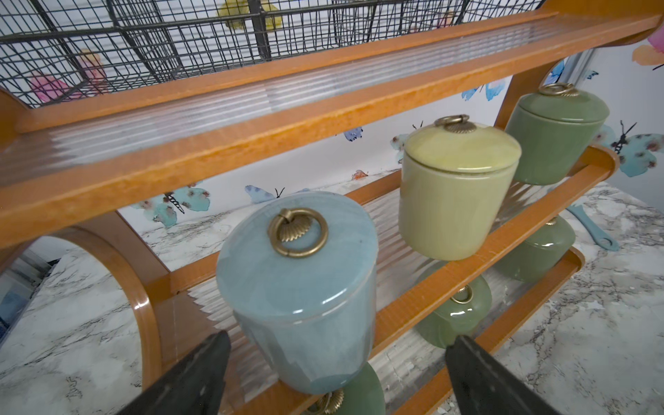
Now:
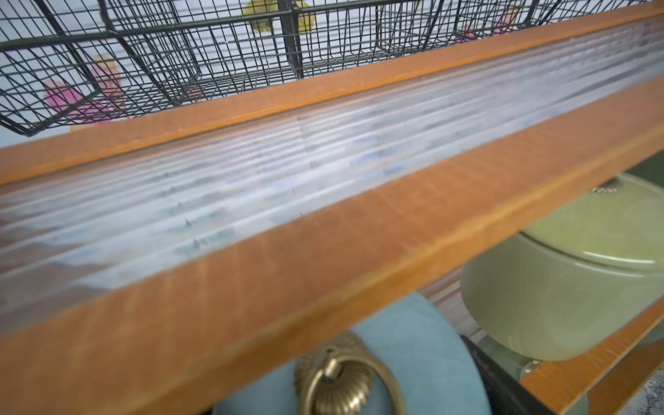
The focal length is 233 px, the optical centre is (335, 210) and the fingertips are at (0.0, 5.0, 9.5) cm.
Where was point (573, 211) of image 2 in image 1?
[440, 142]
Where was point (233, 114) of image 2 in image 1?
[222, 82]
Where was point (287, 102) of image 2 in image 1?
[257, 75]
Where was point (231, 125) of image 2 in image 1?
[221, 89]
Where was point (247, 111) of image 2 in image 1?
[231, 80]
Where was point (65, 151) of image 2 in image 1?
[101, 105]
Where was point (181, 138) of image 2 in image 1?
[185, 97]
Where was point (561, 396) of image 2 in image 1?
[456, 279]
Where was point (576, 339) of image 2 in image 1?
[462, 239]
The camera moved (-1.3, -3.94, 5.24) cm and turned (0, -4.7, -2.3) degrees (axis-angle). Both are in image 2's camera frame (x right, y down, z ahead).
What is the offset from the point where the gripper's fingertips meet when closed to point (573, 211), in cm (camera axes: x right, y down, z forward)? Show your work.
Same point in image 1: (440, 142)
Lens distortion: small
Corrected for the turn = (440, 142) rotated by (0, 4.7, 2.3) degrees = (467, 144)
Disparity in x = 467 − 573 = -106 px
Pixels from centre = 467 − 335 = 132 px
Depth = (focal length × move right − pixels from centre × move ahead) / disparity = (233 × (-1.3) − 132 × 5.24) / (-106) = (-302.9 − 691.68) / (-106) = -994.58 / (-106) = 9.4 cm
Right of the camera = (x − centre x) × depth / focal length = (573 − 335) × 9.4 / 233 = 9.6 cm
Down from the camera = (y − centre y) × depth / focal length = (211 − 210) × 9.4 / 233 = 0.0 cm
Offset = (right, down, depth) − fingertips = (9.6, 0.0, 9.4) − (0.0, 5.0, 9.5) = (9.6, -5.0, -0.1) cm
Between the fingers? no
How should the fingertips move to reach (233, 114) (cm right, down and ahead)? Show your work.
Same point in image 1: (222, 82)
Lens distortion: small, but non-square pixels can throw off triangulation
Estimated depth ≈ 9.5 cm
Right of the camera ≈ -4.2 cm
Down from the camera ≈ -3.7 cm
Offset = (right, down, depth) − fingertips = (-4.2, -3.7, 9.5) − (0.0, 5.0, 9.5) = (-4.2, -8.7, 0.0) cm
Between the fingers? no
